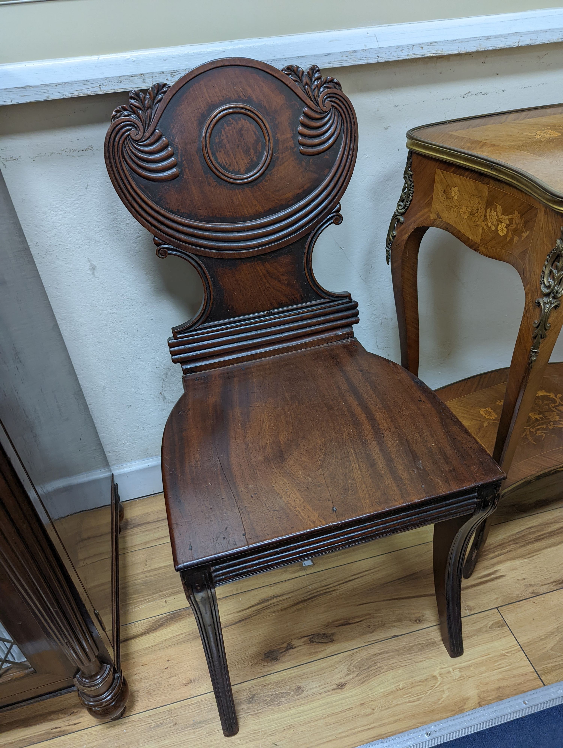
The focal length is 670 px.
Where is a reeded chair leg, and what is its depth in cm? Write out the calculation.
Position in the image: (211, 643)
Edges: (196, 571), (232, 734)
Size in pixels = sqrt((232 - 196)**2 + (734 - 571)**2) = 167 px
Physical size ~ 22.9 cm
Distance = focal length * physical size / size in pixels = 670 * 22.9 / 167 = 91.9 cm
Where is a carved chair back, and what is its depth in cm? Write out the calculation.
Position in the image: (240, 200)
Edges: (217, 60), (267, 354)
Size in pixels = sqrt((267 - 217)**2 + (354 - 60)**2) = 298 px
Physical size ~ 46.1 cm
Distance = focal length * physical size / size in pixels = 670 * 46.1 / 298 = 103.6 cm
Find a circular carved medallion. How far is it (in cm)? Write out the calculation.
Position in the image: (237, 143)
Edges: (229, 104), (244, 182)
Size in pixels = sqrt((244 - 229)**2 + (182 - 104)**2) = 79 px
Physical size ~ 12.0 cm
Distance = focal length * physical size / size in pixels = 670 * 12.0 / 79 = 101.8 cm
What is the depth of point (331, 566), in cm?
129.7
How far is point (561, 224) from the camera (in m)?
0.839
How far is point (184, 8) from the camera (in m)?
1.028
